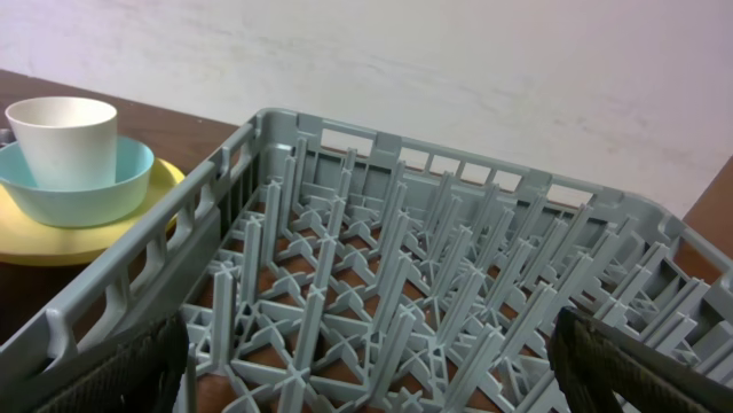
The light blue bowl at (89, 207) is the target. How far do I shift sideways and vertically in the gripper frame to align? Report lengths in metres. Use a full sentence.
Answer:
The sideways and vertical offset from the gripper's axis to the light blue bowl at (89, 207) is 0.230 m left and 0.059 m down.
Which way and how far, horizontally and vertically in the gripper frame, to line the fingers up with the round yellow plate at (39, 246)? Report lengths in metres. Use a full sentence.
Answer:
Aligning the claw with the round yellow plate at (39, 246) in the end effector's frame takes 0.263 m left and 0.082 m down.
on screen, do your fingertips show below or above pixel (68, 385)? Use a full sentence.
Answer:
The fingertips appear above pixel (68, 385) in the picture.
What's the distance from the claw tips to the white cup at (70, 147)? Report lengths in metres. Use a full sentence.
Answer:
The Euclidean distance from the gripper fingertips to the white cup at (70, 147) is 0.331 m.
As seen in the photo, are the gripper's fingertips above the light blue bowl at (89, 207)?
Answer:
No.
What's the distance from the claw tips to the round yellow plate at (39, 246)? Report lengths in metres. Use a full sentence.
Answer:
The Euclidean distance from the gripper fingertips to the round yellow plate at (39, 246) is 0.331 m.
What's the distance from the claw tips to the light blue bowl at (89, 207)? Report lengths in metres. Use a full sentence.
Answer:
The Euclidean distance from the gripper fingertips to the light blue bowl at (89, 207) is 0.315 m.
